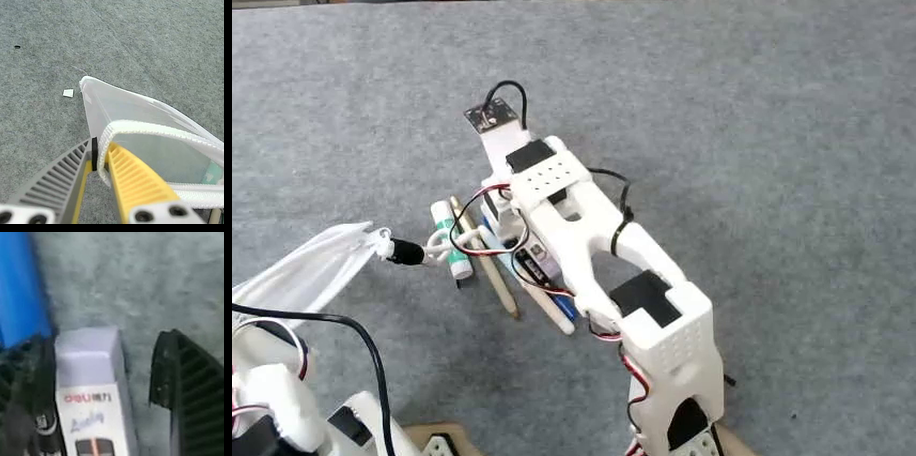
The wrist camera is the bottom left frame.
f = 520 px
Straight-line distance, the eraser near column 98, row 455 to point column 130, row 256? Round it.
=> Approximately 5cm.
What is the distance between the camera and the eraser near column 98, row 455? Round it.
=> Close to 14cm.
Does point column 150, row 311 lie beyond 20cm of the camera?
=> No
How far is it from point column 185, row 294 over to point column 19, row 297? Round it.
=> Around 4cm.
What distance is there between point column 15, row 423 and point column 111, row 278? Round it.
=> 4cm or so.
